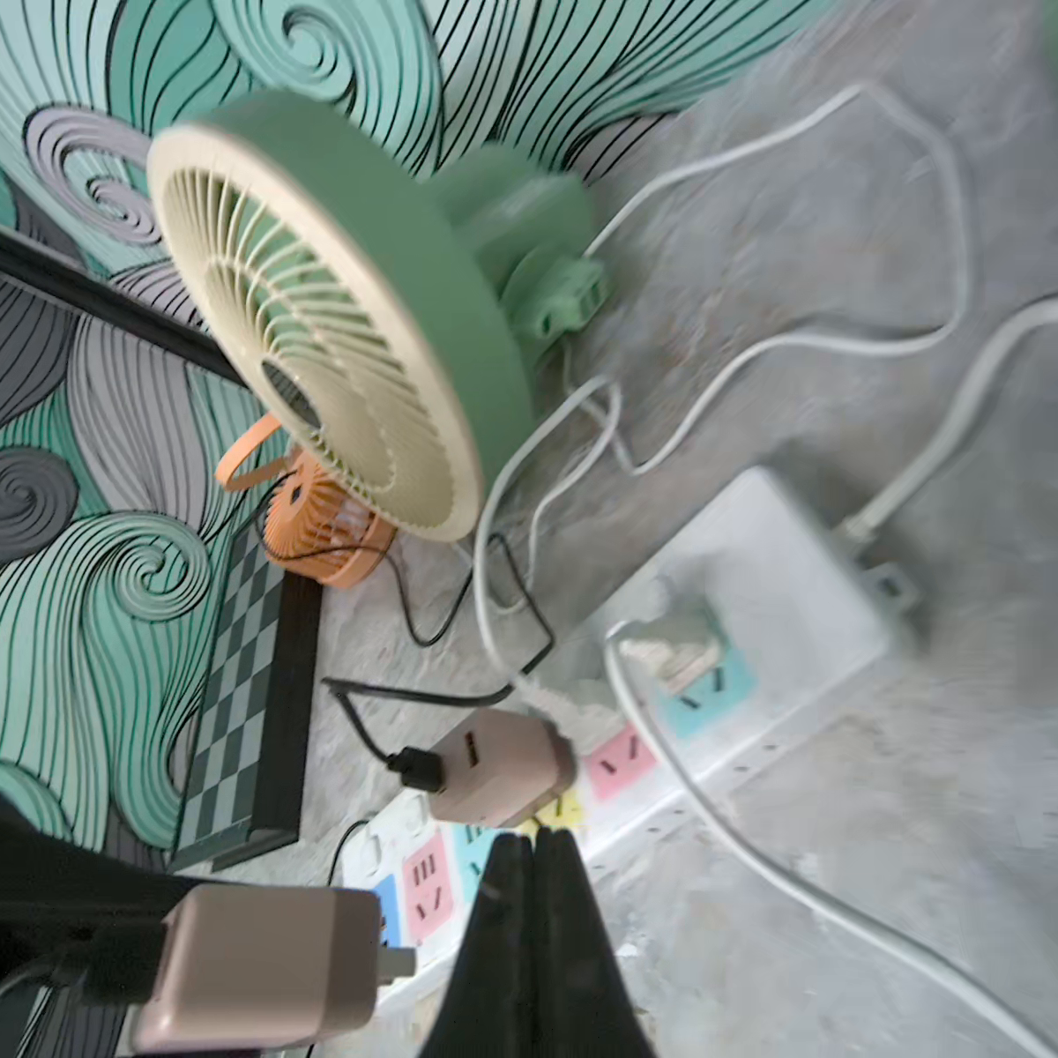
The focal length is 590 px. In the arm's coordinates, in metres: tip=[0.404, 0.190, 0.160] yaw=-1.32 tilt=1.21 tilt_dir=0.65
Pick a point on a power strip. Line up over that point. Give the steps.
Power strip: at (809, 614)
Where the gripper would land: (884, 900)
Offset right in the image ≈ 0.012 m (as if seen from straight overhead; perspective puts the point's pixel left of the landing spot)
Offset up in the image ≈ 0.074 m
Image right, in the arm's axes = (cos(yaw), sin(yaw)) = (cos(-1.32), sin(-1.32)) = (0.248, -0.969)
Image up, in the arm's axes = (-sin(yaw), cos(yaw)) = (0.969, 0.248)
Move = offset right · image right + offset up · image up = 0.012 · (0.248, -0.969) + 0.074 · (0.969, 0.248) = (0.075, 0.007) m
Target = tip + move = (0.404, 0.190) + (0.075, 0.007) = (0.479, 0.197) m
Distance to move = √(0.075² + 0.007²) = 0.075 m
Already lined up (within 0.02 m)? 0.075 ≥ 0.02, so no
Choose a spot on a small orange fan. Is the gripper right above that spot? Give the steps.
Small orange fan: at (316, 519)
Where the gripper would land: (884, 900)
Offset right in the image ≈ -0.322 m
Offset up in the image ≈ 0.249 m
Image right, in the arm's axes = (cos(yaw), sin(yaw)) = (cos(-1.32), sin(-1.32)) = (0.248, -0.969)
Image up, in the arm's axes = (-sin(yaw), cos(yaw)) = (0.969, 0.248)
Move = offset right · image right + offset up · image up = -0.322 · (0.248, -0.969) + 0.249 · (0.969, 0.248) = (0.161, 0.374) m
Target = tip + move = (0.404, 0.190) + (0.161, 0.374) = (0.565, 0.564) m
Distance to move = √(0.161² + 0.374²) = 0.407 m
Lined up (within 0.02 m)? 0.407 ≥ 0.02, so no
